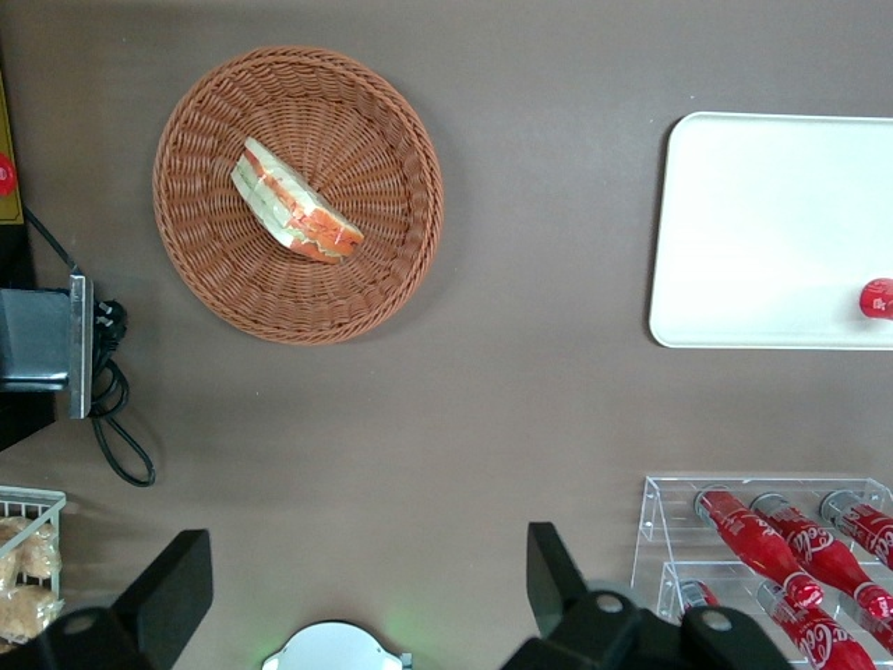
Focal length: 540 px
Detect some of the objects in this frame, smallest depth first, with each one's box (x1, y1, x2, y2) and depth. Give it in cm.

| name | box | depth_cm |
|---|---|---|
| red cola bottle | [756, 582, 875, 670] | 49.4 |
| packaged bread | [230, 137, 364, 264] | 51.7 |
| red cola bottle | [751, 493, 893, 618] | 57.5 |
| round wicker basket | [153, 47, 442, 345] | 57.6 |
| red cola bottle | [695, 487, 823, 607] | 59.7 |
| packaged bread | [0, 516, 61, 579] | 62.1 |
| red cola bottle | [820, 490, 893, 568] | 62.6 |
| white rectangular tray | [650, 112, 893, 349] | 63.0 |
| white plastic basket | [0, 486, 67, 596] | 64.1 |
| clear plastic bin | [632, 476, 893, 669] | 71.7 |

